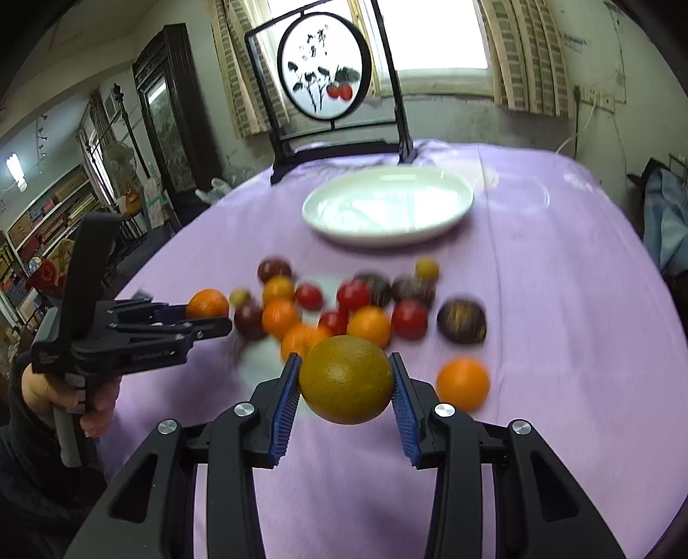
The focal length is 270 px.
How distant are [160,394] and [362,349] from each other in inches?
10.35

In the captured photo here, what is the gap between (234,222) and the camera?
19.59 inches

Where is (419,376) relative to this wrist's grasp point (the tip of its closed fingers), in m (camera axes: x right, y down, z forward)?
(0.057, 0.028, 0.064)

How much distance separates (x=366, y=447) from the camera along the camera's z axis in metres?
0.162

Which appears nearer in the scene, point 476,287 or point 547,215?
point 476,287

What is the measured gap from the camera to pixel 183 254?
456 millimetres

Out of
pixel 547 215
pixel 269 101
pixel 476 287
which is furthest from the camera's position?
pixel 269 101

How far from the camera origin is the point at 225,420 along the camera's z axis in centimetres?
6.5

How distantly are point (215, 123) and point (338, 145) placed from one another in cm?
133.3

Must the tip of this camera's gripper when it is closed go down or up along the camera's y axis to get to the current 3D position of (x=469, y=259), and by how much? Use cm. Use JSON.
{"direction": "up", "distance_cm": 7.4}

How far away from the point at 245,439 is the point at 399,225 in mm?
332

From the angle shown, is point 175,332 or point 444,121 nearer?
point 175,332

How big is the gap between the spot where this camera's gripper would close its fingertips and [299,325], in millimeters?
89

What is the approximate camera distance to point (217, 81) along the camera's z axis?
108.0 centimetres

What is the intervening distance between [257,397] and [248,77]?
1.464m

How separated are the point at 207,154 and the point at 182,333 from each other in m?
1.732

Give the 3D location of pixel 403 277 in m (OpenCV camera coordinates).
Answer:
(0.056, -0.014, 0.250)

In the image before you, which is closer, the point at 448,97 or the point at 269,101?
the point at 269,101

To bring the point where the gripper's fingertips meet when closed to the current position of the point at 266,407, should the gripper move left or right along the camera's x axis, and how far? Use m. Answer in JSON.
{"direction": "left", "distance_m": 0.027}

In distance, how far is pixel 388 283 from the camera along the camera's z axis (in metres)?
0.255

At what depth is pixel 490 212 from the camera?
1.091 feet

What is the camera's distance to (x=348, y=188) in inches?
17.91

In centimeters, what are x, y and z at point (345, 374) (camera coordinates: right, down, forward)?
(0.0, 3.0, 9.6)

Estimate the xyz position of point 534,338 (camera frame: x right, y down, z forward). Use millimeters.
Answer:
(163, 39, 184)

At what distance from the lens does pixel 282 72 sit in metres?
0.506

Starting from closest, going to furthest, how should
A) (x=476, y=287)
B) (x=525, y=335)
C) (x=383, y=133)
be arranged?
(x=525, y=335) < (x=476, y=287) < (x=383, y=133)

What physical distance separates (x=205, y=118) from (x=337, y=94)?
1386 mm
